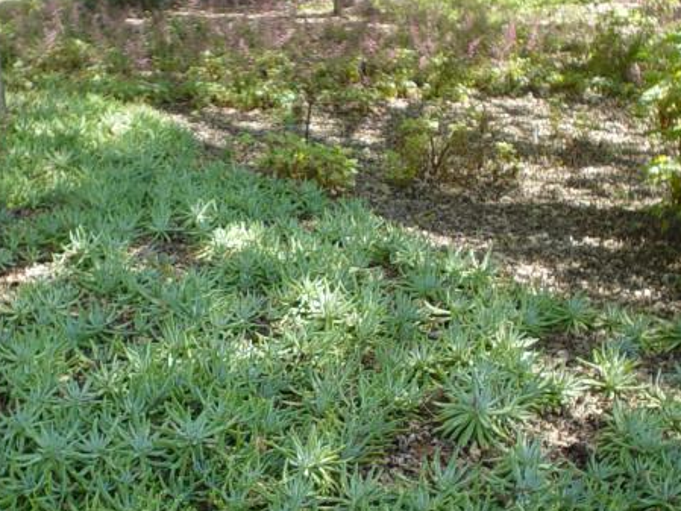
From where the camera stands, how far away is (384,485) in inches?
141

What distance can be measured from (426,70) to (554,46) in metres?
1.84

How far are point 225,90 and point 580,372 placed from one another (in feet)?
17.9

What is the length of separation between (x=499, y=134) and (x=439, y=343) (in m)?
4.09

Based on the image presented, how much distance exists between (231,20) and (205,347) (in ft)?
25.8

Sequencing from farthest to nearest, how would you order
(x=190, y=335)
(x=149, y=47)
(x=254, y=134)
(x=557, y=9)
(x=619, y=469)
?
(x=557, y=9) > (x=149, y=47) > (x=254, y=134) > (x=190, y=335) > (x=619, y=469)

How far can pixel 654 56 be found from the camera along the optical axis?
7372 millimetres

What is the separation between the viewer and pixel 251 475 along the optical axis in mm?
3514

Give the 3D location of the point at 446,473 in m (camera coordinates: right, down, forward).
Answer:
(0.47, 0.96, 3.59)

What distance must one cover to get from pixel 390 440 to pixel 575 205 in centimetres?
354

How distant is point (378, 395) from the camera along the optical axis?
13.2 ft

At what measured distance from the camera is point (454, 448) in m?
3.89

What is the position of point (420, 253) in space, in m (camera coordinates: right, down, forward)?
(0.51, -0.01, 5.33)

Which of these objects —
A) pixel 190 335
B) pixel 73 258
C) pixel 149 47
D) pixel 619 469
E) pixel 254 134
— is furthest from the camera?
pixel 149 47

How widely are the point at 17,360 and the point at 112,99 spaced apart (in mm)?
4569

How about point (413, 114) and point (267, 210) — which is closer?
point (267, 210)

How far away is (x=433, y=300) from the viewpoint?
16.4ft

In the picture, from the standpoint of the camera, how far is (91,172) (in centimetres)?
627

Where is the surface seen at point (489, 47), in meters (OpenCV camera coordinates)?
(1.72, -2.42, 9.93)

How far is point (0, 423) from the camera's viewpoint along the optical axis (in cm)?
381

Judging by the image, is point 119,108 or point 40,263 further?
point 119,108

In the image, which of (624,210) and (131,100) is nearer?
(624,210)

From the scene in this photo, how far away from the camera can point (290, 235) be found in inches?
215
